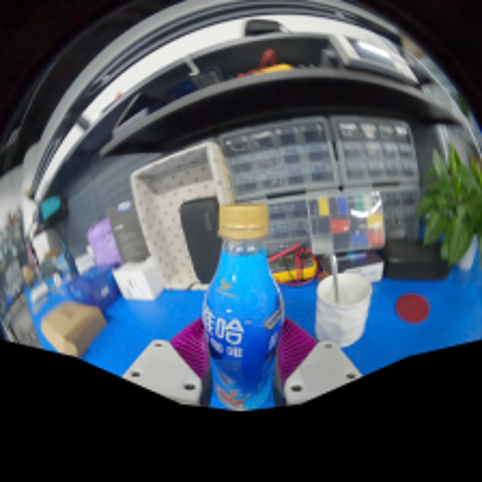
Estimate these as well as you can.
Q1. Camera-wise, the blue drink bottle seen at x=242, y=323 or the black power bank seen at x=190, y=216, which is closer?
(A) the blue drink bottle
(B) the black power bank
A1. (A) the blue drink bottle

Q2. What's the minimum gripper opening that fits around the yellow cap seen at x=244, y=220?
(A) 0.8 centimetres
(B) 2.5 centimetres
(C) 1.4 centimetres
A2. (B) 2.5 centimetres

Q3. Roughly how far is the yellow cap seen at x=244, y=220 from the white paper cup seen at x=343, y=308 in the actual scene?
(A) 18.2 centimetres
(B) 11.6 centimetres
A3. (A) 18.2 centimetres

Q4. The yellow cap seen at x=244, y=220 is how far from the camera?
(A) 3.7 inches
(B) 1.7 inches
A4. (A) 3.7 inches

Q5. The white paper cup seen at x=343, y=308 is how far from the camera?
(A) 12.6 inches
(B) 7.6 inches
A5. (B) 7.6 inches

